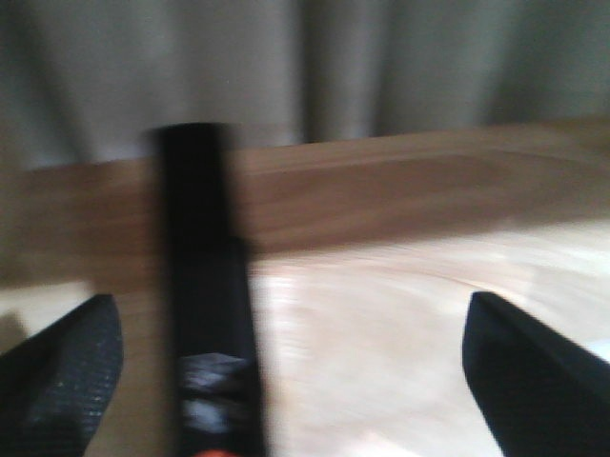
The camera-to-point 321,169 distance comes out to 303 millimeters.
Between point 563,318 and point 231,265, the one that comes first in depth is point 231,265.
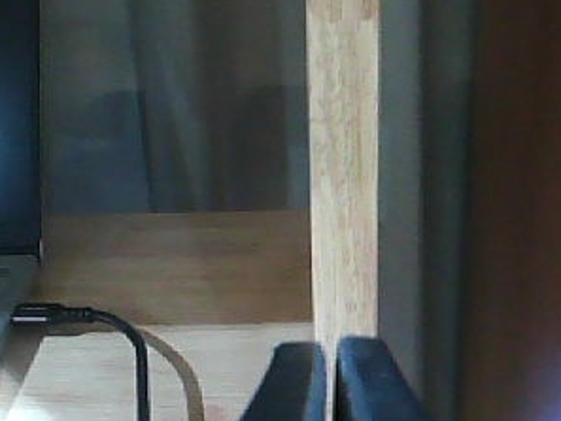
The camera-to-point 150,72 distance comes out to 646 millimeters.
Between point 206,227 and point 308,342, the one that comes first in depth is point 308,342.
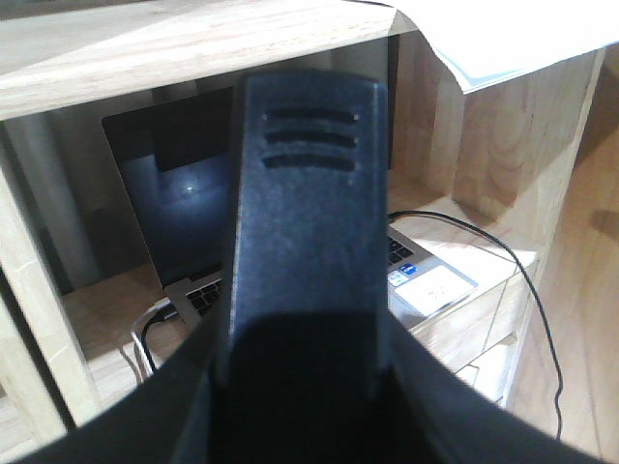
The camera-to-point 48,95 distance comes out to 233 millimeters.
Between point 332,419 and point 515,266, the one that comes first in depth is point 332,419.
